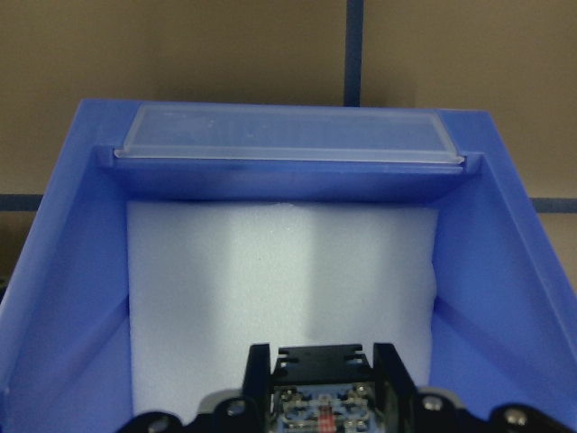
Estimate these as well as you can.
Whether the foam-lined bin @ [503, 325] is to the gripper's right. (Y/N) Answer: Y.
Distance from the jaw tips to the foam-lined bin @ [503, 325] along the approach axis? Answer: About 2.0 cm.
